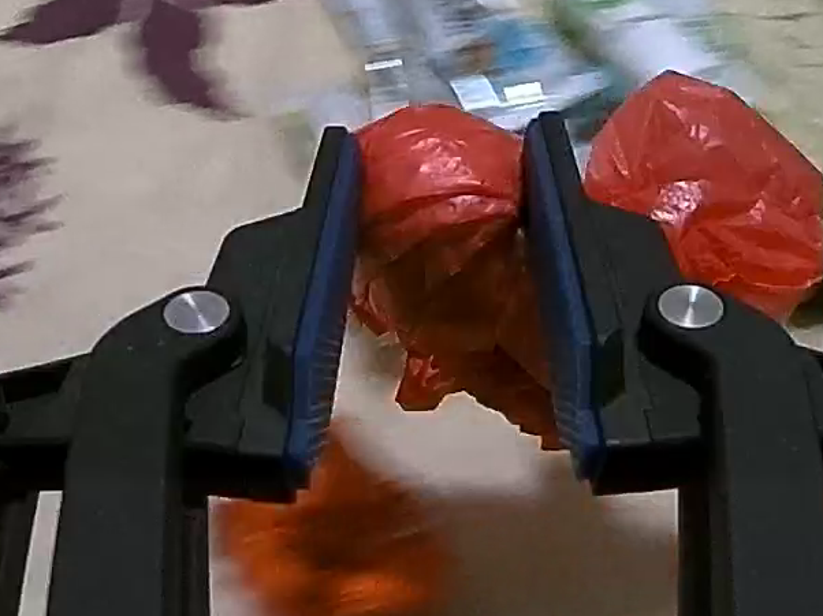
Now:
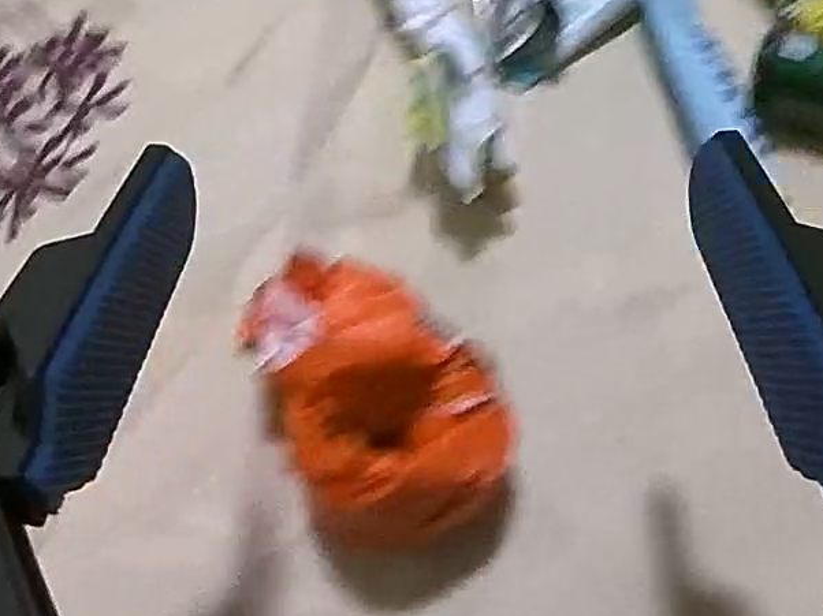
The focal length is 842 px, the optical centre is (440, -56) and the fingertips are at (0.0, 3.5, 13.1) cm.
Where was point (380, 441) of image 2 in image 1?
[331, 564]
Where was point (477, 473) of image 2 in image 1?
[422, 591]
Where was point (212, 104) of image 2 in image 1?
[143, 230]
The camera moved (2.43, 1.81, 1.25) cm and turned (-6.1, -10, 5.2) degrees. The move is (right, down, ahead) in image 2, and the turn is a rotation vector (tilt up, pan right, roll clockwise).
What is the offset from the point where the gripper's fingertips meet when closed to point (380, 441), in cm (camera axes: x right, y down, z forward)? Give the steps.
Same point in image 1: (331, 564)
Lens distortion: significant, but it mostly cancels in the depth
Without the rotation = (331, 564) rotated by (6.1, 10, -5.2) degrees = (530, 435)
Disparity in x = 530 − 380 = 150 px
Pixels from centre = 530 − 440 = 90 px
Depth = (focal length × move right − pixels from centre × move ahead) ÷ disparity = (842 × 2.43 − 90 × 1.25) ÷ 150 = (2046.06 − 112.5) ÷ 150 = 1933.56 ÷ 150 = 12.9 cm
Right of the camera ≈ -1.0 cm
Down from the camera ≈ 8.8 cm
From the fingertips = (right, down, depth) − fingertips = (-1.0, 8.8, 12.9) − (0.0, 3.5, 13.1) = (-1.0, 5.3, -0.2) cm
Is that point where the fingertips would close? no
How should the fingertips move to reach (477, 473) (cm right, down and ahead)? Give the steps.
Same point in image 1: (422, 591)
Lens distortion: significant, but it mostly cancels in the depth
Without the rotation = (422, 591) rotated by (6.1, 10, -5.2) degrees = (618, 461)
Disparity in x = 618 − 477 = 141 px
Pixels from centre = 618 − 440 = 178 px
Depth = (focal length × move right − pixels from centre × move ahead) ÷ disparity = (842 × 2.43 − 178 × 1.25) ÷ 141 = (2046.06 − 222.5) ÷ 141 = 1823.56 ÷ 141 = 12.9 cm
Right of the camera ≈ 0.7 cm
Down from the camera ≈ 9.5 cm
From the fingertips = (right, down, depth) − fingertips = (0.7, 9.5, 12.9) − (0.0, 3.5, 13.1) = (0.7, 6.0, -0.2) cm
Is that point where the fingertips would close? no
